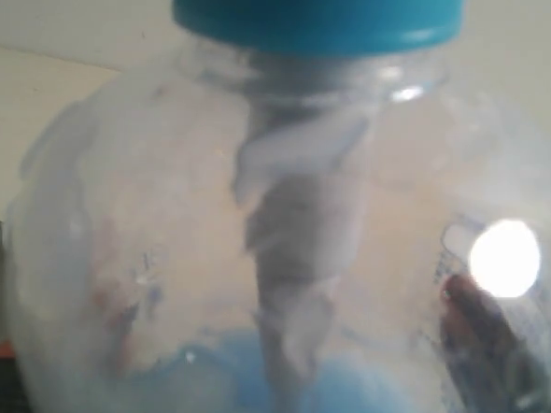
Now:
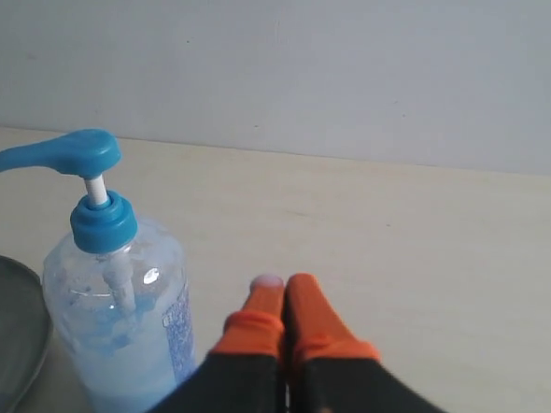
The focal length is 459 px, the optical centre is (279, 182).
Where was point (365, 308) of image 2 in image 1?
out of view
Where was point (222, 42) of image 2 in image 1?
out of view
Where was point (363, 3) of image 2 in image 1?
out of view
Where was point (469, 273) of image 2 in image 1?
out of view
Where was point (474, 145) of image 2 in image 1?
out of view
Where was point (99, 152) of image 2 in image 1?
out of view
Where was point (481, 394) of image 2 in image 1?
out of view
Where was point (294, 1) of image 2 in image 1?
out of view
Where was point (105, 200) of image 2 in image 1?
out of view
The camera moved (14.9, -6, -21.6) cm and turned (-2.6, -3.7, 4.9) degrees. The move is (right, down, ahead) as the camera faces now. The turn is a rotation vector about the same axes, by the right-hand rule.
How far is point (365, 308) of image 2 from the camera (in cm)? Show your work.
In image 1: out of view, so can't triangulate
Depth by eye ~ 48.6 cm
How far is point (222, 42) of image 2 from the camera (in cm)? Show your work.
In image 1: out of view, so can't triangulate
Depth by eye ~ 62.4 cm
